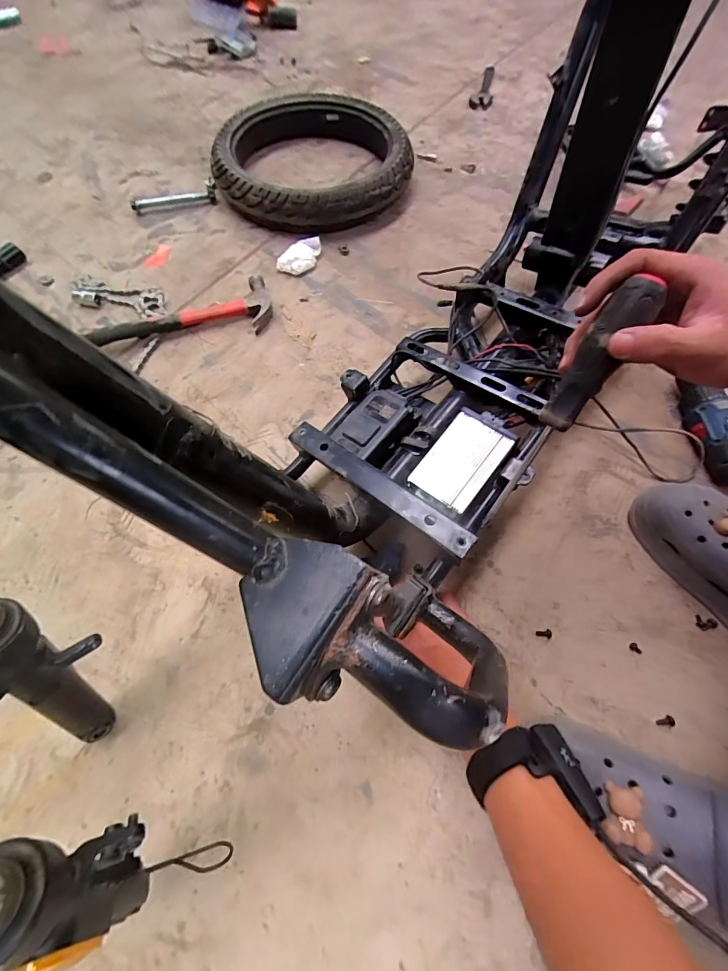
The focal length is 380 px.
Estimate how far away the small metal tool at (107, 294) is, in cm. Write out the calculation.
Edge pixels: (71, 289), (166, 306)
Actual size across the view ≈ 15.4 cm
Apparent size = √((166 - 71)² + (306 - 289)²) = 97 px
Distance from the camera = focal length · actual size / apparent size = 380 · 15.4 / 97 = 60.3 cm
